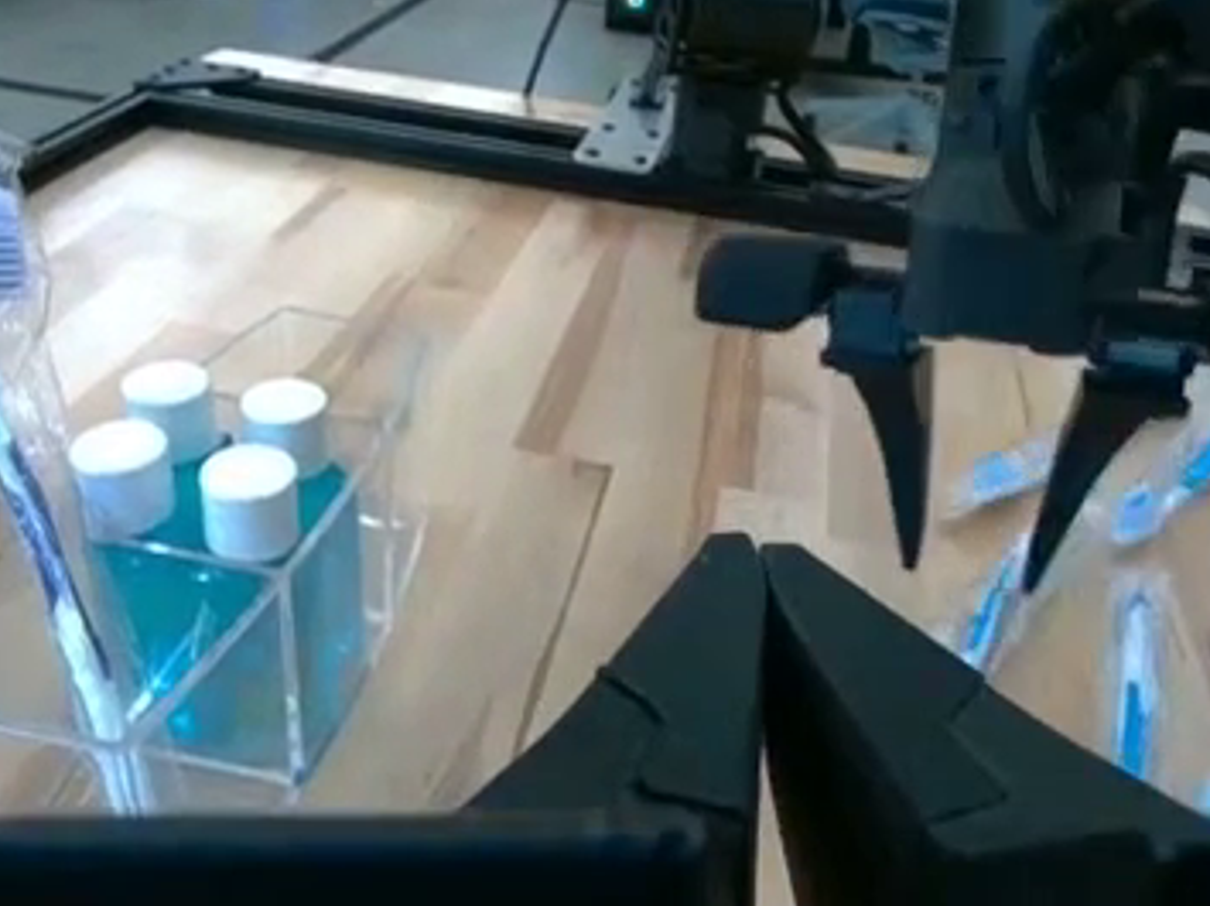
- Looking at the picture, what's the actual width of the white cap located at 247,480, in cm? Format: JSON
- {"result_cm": 2.1}
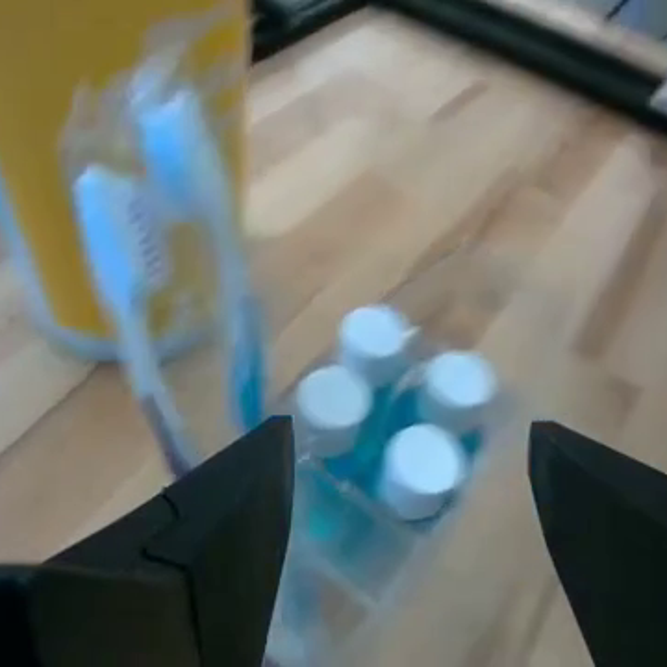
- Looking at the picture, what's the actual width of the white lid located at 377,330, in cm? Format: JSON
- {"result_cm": 2.2}
